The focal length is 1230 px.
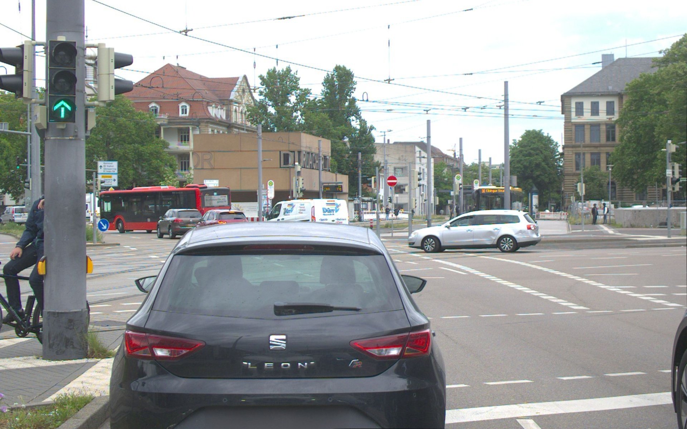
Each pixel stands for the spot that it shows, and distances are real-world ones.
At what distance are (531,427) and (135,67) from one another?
585 cm

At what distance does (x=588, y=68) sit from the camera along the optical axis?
35.3m

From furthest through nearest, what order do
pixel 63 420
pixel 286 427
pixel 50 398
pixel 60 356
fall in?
pixel 60 356, pixel 50 398, pixel 63 420, pixel 286 427

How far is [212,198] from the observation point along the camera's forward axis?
75.9 meters

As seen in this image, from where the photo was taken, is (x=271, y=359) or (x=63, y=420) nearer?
(x=271, y=359)

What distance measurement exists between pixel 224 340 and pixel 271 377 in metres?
0.28

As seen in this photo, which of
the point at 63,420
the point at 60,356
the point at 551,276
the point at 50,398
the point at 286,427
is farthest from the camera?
the point at 551,276

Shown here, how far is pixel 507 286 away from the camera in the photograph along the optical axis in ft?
80.7

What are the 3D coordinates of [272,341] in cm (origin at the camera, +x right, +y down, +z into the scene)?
(-32, 61, 572)

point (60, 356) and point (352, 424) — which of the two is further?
point (60, 356)

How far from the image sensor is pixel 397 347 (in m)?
5.73

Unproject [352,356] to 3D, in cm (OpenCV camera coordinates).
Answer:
(5, 68, 572)

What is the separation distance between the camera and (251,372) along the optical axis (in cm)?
563

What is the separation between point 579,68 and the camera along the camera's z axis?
3536 centimetres

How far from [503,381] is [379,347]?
5.70 meters

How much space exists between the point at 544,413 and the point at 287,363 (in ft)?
13.7

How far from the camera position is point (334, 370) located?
5671 millimetres

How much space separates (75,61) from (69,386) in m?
3.34

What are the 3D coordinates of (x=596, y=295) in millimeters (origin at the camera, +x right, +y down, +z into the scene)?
(4734, 1576, 22715)

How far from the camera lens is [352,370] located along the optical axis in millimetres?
5674

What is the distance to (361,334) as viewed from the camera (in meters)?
5.72

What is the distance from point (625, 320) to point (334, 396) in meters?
12.9
